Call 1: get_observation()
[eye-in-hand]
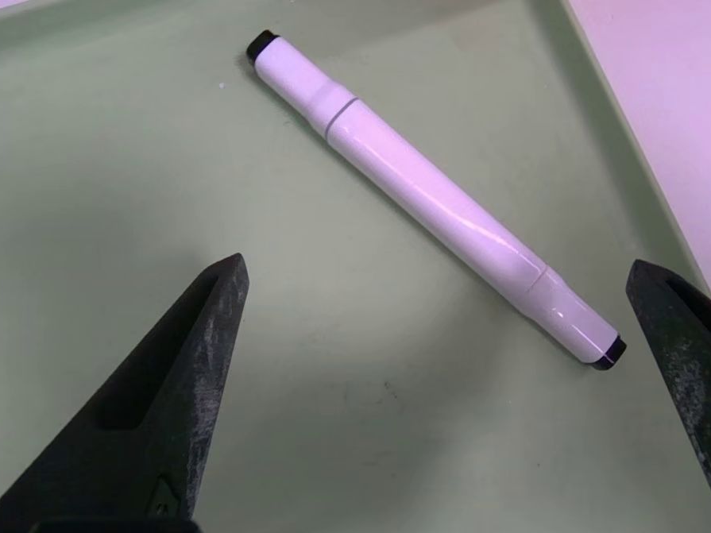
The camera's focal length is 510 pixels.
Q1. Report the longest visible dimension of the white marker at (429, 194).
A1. about 0.150 m

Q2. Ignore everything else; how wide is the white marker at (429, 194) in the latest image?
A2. about 0.016 m

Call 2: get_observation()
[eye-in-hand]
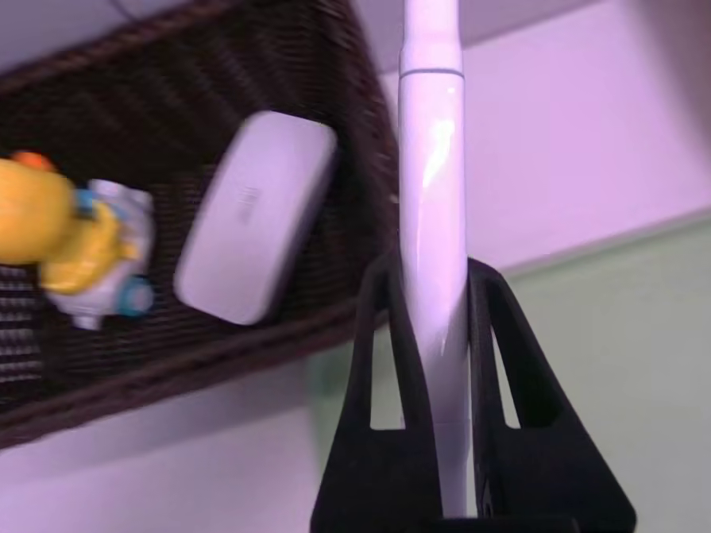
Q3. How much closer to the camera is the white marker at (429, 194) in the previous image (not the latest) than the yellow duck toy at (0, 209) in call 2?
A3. 0.081 m

